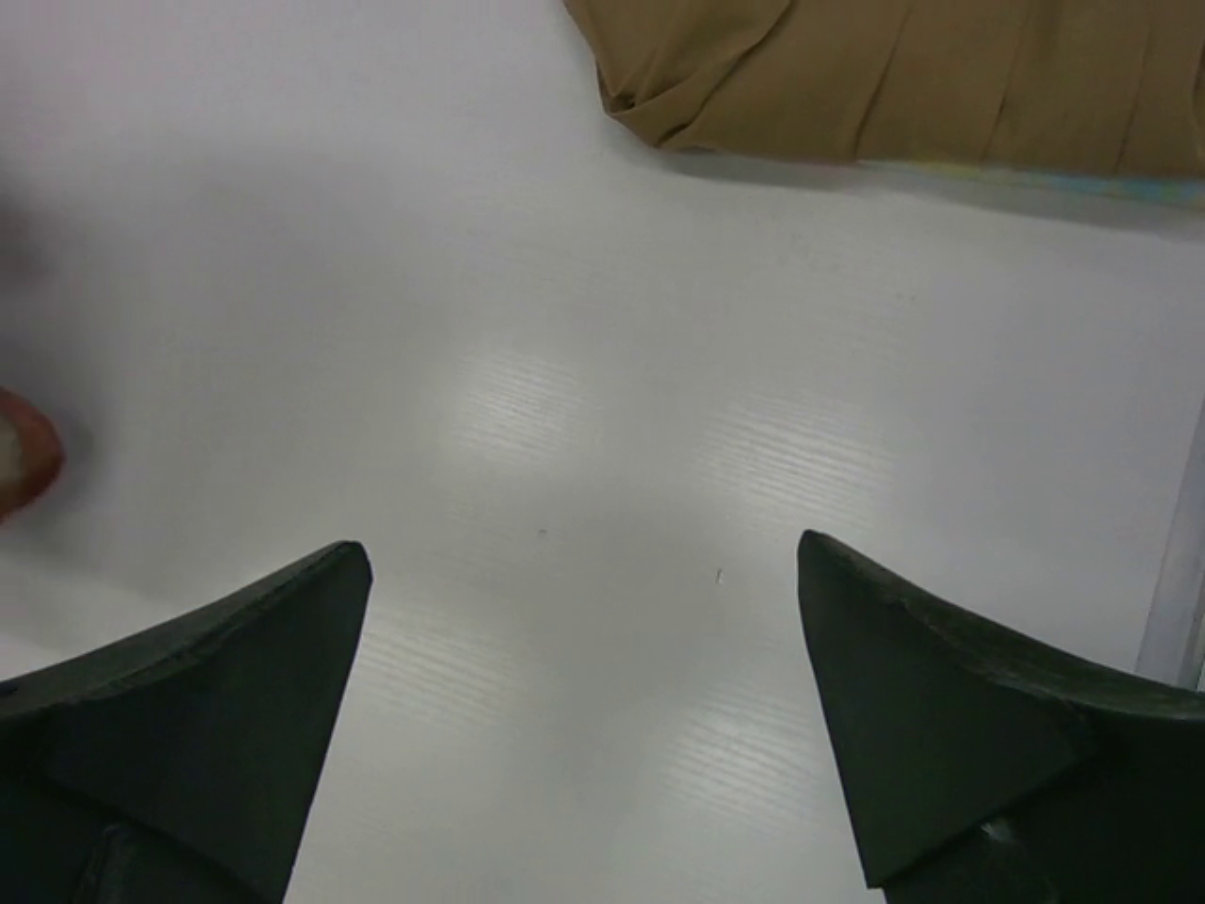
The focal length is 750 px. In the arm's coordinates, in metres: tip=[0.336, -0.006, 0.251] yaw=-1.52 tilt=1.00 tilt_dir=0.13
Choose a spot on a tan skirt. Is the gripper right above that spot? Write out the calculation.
Tan skirt: pixel (902, 76)
Where the gripper would land: (660, 551)
Offset right in the image ≈ 0.111 m
Offset up in the image ≈ 0.196 m
Image right, in the arm's axes = (cos(yaw), sin(yaw)) = (cos(-1.52), sin(-1.52)) = (0.051, -0.999)
Image up, in the arm's axes = (-sin(yaw), cos(yaw)) = (0.999, 0.051)
Move = offset right × image right + offset up × image up = 0.111 × (0.051, -0.999) + 0.196 × (0.999, 0.051) = (0.201, -0.101) m
New position = tip + move = (0.336, -0.006) + (0.201, -0.101) = (0.537, -0.107) m
Length of the move = √(0.201² + (-0.101)²) = 0.225 m
Lined up (within 0.02 m)? 0.225 ≥ 0.02, so no
